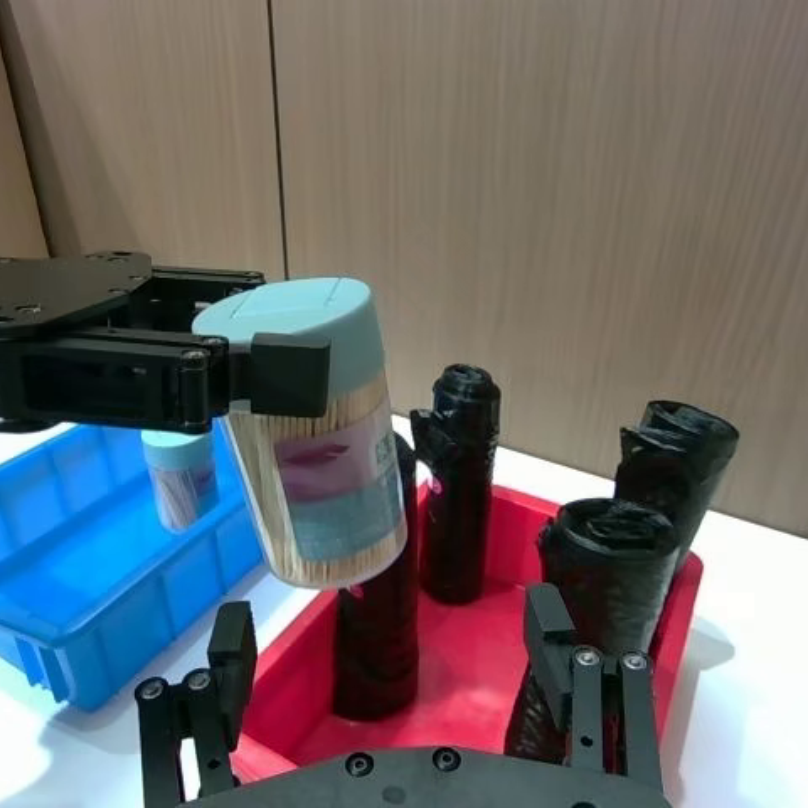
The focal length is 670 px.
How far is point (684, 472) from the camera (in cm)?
33.2
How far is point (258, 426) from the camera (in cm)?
17.1
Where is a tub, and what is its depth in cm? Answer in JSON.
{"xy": [182, 480], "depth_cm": 48.0}
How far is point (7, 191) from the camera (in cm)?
82.2
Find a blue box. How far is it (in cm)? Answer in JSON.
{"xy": [24, 573], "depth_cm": 46.3}
